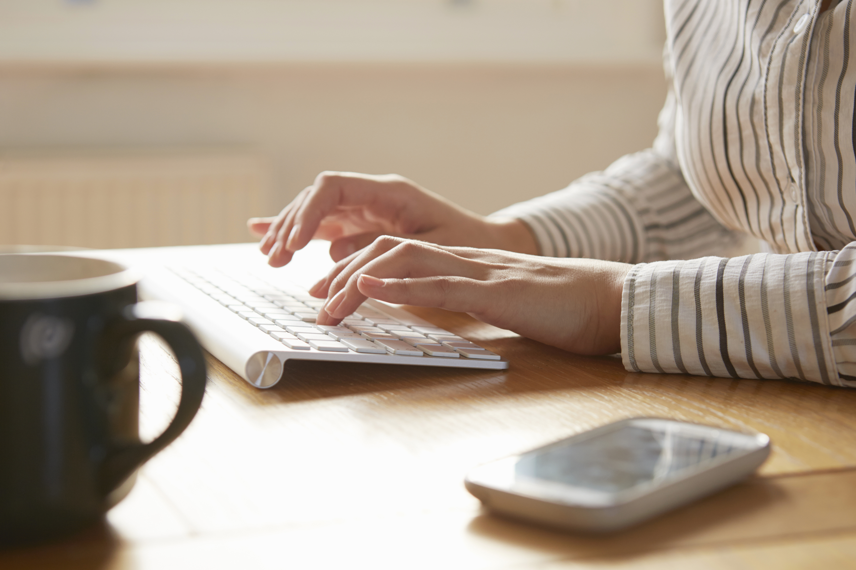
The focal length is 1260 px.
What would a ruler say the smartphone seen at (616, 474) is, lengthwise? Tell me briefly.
around 11 centimetres

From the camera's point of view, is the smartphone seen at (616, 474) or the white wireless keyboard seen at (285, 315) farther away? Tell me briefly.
Looks like the white wireless keyboard.

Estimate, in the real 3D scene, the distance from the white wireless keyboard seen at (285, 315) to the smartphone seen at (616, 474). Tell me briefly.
Roughly 25 centimetres.

